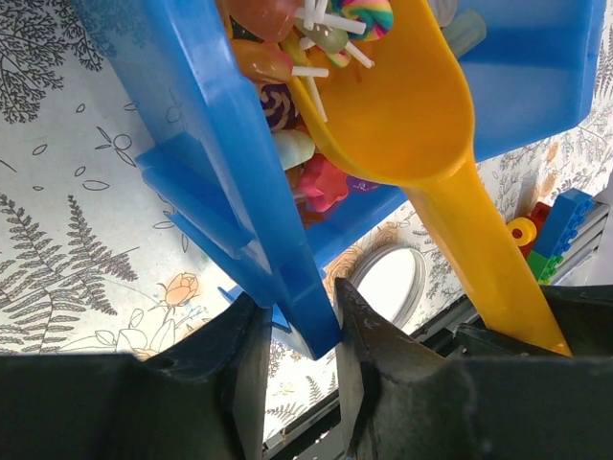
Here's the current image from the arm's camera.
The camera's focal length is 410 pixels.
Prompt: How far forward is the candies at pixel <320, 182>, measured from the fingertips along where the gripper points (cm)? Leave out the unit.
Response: 3.3

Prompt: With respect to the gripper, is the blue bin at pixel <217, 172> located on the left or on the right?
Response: left

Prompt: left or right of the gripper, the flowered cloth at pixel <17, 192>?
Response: left

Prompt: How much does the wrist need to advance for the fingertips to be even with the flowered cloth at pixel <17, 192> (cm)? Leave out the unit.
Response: 2.9

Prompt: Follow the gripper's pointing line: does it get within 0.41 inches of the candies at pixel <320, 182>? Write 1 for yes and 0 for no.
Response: 0

